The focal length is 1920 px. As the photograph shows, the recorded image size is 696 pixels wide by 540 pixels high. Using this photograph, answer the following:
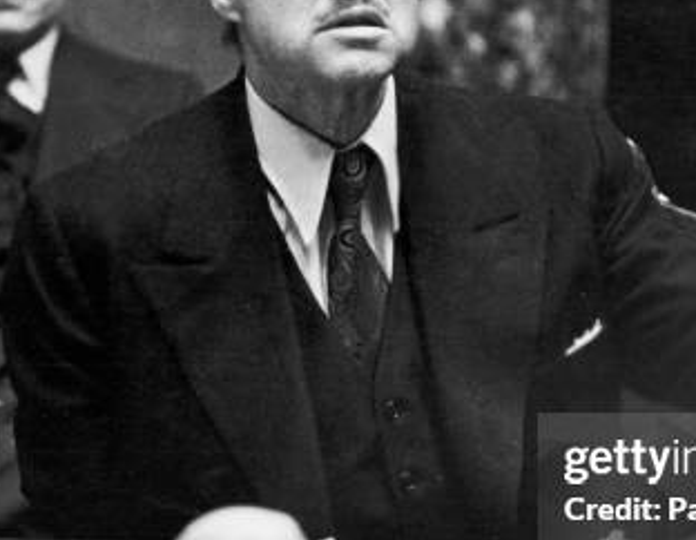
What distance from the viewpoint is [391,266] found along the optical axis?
2.45 m

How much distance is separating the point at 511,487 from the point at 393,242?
0.35m

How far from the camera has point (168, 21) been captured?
2651mm

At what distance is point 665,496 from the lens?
2.50 metres

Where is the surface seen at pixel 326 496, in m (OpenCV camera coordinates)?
(-0.03, 0.28, 2.37)

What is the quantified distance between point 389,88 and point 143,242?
1.24ft

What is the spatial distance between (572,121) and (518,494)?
516 mm

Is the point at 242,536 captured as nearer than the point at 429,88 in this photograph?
Yes

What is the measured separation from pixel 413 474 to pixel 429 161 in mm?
413

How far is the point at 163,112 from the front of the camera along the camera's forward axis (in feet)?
8.63

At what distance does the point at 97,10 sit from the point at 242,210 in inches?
16.3

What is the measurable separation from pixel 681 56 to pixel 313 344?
2.31 feet

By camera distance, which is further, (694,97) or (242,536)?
(694,97)

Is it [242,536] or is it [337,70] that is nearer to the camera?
[242,536]

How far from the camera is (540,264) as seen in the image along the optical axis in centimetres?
248

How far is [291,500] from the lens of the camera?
2378 millimetres

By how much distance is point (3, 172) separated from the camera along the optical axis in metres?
2.62

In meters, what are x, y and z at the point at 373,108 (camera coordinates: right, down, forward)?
(0.03, -0.21, 2.50)

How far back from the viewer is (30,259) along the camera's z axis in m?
2.54

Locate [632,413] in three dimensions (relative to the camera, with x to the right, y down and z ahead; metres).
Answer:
(0.37, 0.19, 2.50)

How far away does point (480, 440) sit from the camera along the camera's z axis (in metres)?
2.42
